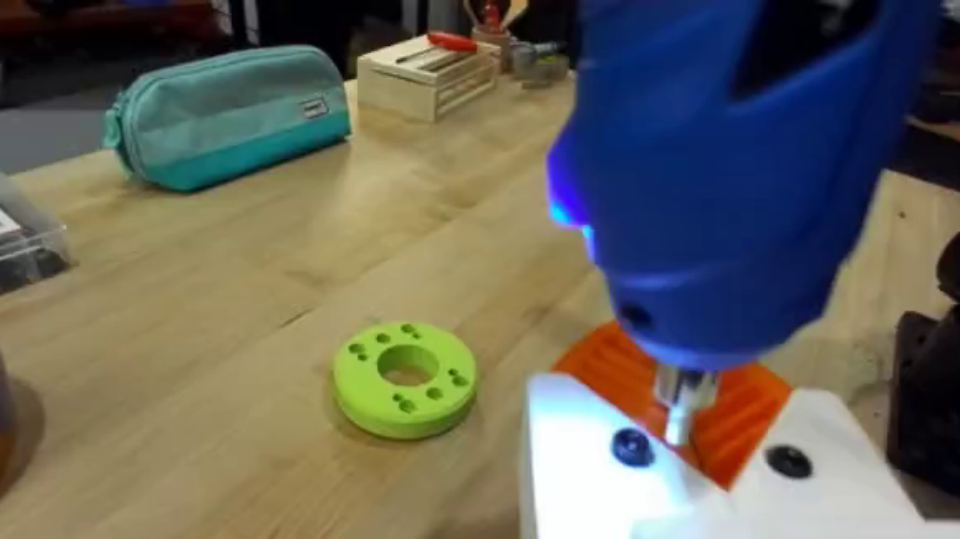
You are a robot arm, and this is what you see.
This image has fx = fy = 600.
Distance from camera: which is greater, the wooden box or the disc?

The wooden box

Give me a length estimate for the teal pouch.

222 millimeters

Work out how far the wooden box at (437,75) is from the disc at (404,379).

447 millimeters

